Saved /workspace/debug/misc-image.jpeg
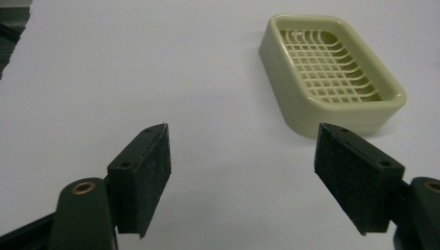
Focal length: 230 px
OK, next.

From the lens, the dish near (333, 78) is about 19.2 centimeters away.
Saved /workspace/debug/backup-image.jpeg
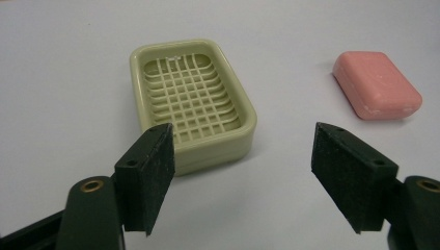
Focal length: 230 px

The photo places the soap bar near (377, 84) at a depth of 20.7 centimeters.
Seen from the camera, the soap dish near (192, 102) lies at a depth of 19.3 centimeters.
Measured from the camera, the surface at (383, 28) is 33.0 centimeters away.
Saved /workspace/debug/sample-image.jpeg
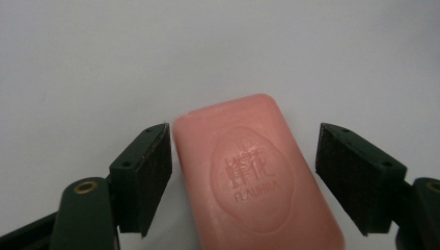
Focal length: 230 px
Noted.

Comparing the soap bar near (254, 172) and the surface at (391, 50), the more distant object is the surface at (391, 50).
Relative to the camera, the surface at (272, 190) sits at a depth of 8.5 centimeters.
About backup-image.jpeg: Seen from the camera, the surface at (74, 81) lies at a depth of 21.8 centimeters.
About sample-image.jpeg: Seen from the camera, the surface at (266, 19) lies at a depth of 17.3 centimeters.
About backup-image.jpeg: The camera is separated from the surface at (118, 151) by 17.7 centimeters.
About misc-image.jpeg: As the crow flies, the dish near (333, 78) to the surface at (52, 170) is 21.8 centimeters.
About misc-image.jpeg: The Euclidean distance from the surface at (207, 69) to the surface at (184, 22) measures 8.0 centimeters.
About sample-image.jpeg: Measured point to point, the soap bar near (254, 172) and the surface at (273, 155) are 1.1 centimeters apart.
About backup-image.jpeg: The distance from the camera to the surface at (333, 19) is 33.3 centimeters.
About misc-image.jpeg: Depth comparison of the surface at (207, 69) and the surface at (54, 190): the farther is the surface at (207, 69).
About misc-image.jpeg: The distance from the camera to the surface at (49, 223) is 6.0 centimeters.
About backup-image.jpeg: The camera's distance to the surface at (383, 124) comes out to 21.5 centimeters.
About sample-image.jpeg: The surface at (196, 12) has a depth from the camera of 17.5 centimeters.
